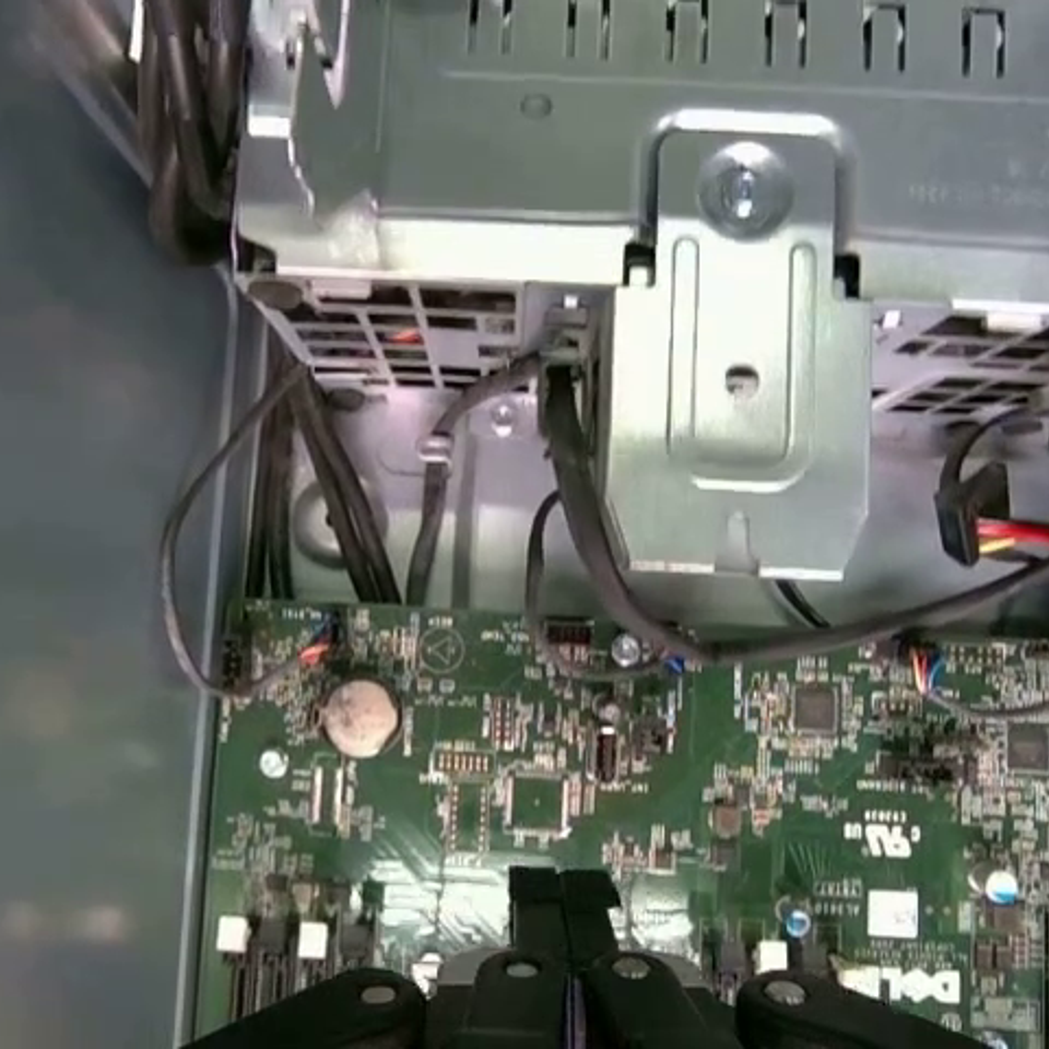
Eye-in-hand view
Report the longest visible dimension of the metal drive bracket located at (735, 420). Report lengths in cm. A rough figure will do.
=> Roughly 9 centimetres
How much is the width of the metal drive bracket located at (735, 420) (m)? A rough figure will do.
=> Roughly 0.05 metres
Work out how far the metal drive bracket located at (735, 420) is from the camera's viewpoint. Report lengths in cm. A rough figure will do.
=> Roughly 16 centimetres
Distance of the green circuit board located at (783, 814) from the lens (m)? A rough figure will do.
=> Roughly 0.23 metres
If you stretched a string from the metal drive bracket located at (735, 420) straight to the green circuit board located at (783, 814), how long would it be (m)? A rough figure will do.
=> Roughly 0.13 metres
